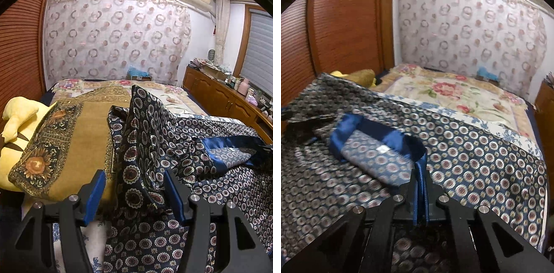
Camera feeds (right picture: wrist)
Between pixel (456, 90) and the bed @ (467, 94), what's the distance?
Answer: approx. 10.4 cm
Which has the lower depth value, the bed @ (467, 94) or pixel (423, 30)?
Answer: the bed @ (467, 94)
distance camera pixel (411, 223)
Answer: approx. 6.2 cm
Distance of pixel (368, 186) from the lens?
Answer: approx. 16.0 cm
